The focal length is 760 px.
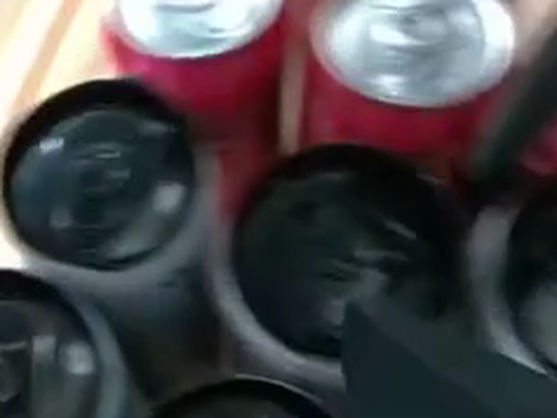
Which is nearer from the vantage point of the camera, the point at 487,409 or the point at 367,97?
the point at 487,409

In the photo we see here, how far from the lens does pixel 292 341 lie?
0.170 m

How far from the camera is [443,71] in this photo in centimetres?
23.8

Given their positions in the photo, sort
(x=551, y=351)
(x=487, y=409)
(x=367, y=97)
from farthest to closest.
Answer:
(x=367, y=97) → (x=551, y=351) → (x=487, y=409)

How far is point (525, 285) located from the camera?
179mm

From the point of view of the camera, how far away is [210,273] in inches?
8.09

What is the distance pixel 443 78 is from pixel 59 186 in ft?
0.387

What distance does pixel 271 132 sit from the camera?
0.283 m

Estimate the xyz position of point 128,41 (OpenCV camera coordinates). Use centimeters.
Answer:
(-5.0, -5.6, 24.7)

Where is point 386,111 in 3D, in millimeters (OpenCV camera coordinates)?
(30, -29, 237)

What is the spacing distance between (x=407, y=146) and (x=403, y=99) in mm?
16

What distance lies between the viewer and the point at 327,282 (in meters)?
0.176

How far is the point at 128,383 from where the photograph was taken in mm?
176

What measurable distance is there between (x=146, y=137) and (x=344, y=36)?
0.268 feet

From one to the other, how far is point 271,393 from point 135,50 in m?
0.130

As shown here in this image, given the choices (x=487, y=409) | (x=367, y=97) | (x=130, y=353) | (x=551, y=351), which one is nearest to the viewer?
(x=487, y=409)

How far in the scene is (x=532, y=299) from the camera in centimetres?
17.7

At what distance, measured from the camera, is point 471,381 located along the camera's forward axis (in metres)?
0.084

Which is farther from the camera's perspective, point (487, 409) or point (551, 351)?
point (551, 351)

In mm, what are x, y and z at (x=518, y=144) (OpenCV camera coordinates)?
(38, -11, 138)

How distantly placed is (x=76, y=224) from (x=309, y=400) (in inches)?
2.65

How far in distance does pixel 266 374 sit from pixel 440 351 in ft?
0.296

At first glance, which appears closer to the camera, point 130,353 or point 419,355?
point 419,355
